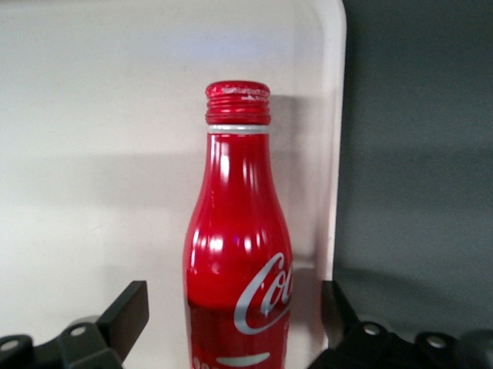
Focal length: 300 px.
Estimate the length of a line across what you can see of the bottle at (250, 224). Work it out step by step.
Actual size ≈ 4.4 cm
Opposite edges: (189, 224), (285, 224)
Size in pixels = 285 - 189 = 96 px
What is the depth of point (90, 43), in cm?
17.1
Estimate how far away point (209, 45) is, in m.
0.16
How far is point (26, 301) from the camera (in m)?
0.21
